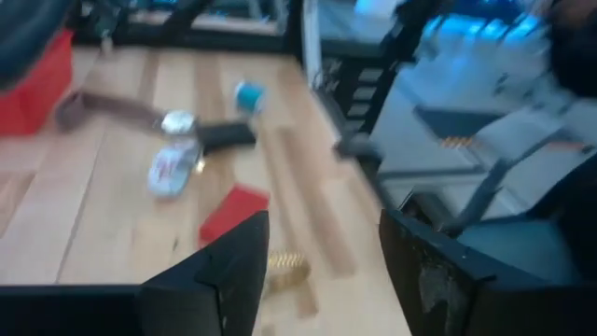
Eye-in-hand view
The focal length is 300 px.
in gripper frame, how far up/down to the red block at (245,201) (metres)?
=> 0.061 metres down.
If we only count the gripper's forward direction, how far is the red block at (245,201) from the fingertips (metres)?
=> 0.146 metres.
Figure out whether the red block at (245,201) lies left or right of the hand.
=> Left.
